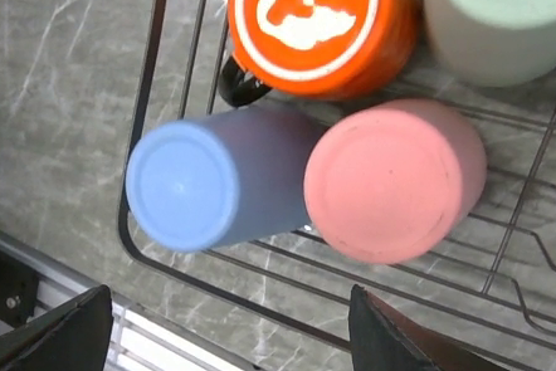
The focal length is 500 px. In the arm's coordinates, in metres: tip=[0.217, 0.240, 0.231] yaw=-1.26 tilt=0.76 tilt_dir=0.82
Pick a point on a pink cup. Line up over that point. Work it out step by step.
Pink cup: pixel (395, 174)
Going straight down, the gripper lands at: (373, 199)
Gap right in the picture ≈ 0.036 m
Gap up in the picture ≈ 0.033 m
Picture right, in the arm's axes = (cos(yaw), sin(yaw)) = (cos(-1.26), sin(-1.26)) = (0.306, -0.952)
Picture up, in the arm's axes = (-sin(yaw), cos(yaw)) = (0.952, 0.306)
Move = gap right × picture right + gap up × picture up = 0.036 × (0.306, -0.952) + 0.033 × (0.952, 0.306) = (0.042, -0.024) m
Target = tip + move = (0.217, 0.240) + (0.042, -0.024) = (0.259, 0.216) m
Distance to move = √(0.042² + (-0.024)²) = 0.048 m
Lined up to begin with (within 0.02 m)? 0.048 ≥ 0.02, so no
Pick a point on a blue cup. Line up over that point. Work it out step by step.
Blue cup: pixel (214, 180)
Going straight down, the gripper lands at: (373, 199)
Gap right in the picture ≈ -0.040 m
Gap up in the picture ≈ 0.027 m
Picture right, in the arm's axes = (cos(yaw), sin(yaw)) = (cos(-1.26), sin(-1.26)) = (0.306, -0.952)
Picture up, in the arm's axes = (-sin(yaw), cos(yaw)) = (0.952, 0.306)
Move = gap right × picture right + gap up × picture up = -0.040 × (0.306, -0.952) + 0.027 × (0.952, 0.306) = (0.013, 0.046) m
Target = tip + move = (0.217, 0.240) + (0.013, 0.046) = (0.230, 0.286) m
Distance to move = √(0.013² + 0.046²) = 0.048 m
Lined up to begin with (within 0.02 m)? 0.048 ≥ 0.02, so no
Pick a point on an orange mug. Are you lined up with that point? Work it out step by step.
Orange mug: pixel (323, 10)
Going straight down, the gripper lands at: (373, 199)
Gap right in the picture ≈ -0.007 m
Gap up in the picture ≈ 0.102 m
Picture right, in the arm's axes = (cos(yaw), sin(yaw)) = (cos(-1.26), sin(-1.26)) = (0.306, -0.952)
Picture up, in the arm's axes = (-sin(yaw), cos(yaw)) = (0.952, 0.306)
Move = gap right × picture right + gap up × picture up = -0.007 × (0.306, -0.952) + 0.102 × (0.952, 0.306) = (0.095, 0.038) m
Target = tip + move = (0.217, 0.240) + (0.095, 0.038) = (0.312, 0.278) m
Distance to move = √(0.095² + 0.038²) = 0.102 m
Lined up (within 0.02 m)? 0.102 ≥ 0.02, so no
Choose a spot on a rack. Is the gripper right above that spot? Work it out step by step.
Rack: pixel (530, 283)
Going straight down, the gripper lands at: (373, 199)
Gap right in the picture ≈ 0.102 m
Gap up in the picture ≈ -0.049 m
Picture right, in the arm's axes = (cos(yaw), sin(yaw)) = (cos(-1.26), sin(-1.26)) = (0.306, -0.952)
Picture up, in the arm's axes = (-sin(yaw), cos(yaw)) = (0.952, 0.306)
Move = gap right × picture right + gap up × picture up = 0.102 × (0.306, -0.952) + (-0.049) × (0.952, 0.306) = (-0.015, -0.112) m
Target = tip + move = (0.217, 0.240) + (-0.015, -0.112) = (0.202, 0.128) m
Distance to move = √((-0.015)² + (-0.112)²) = 0.113 m
Lined up (within 0.02 m)? 0.113 ≥ 0.02, so no
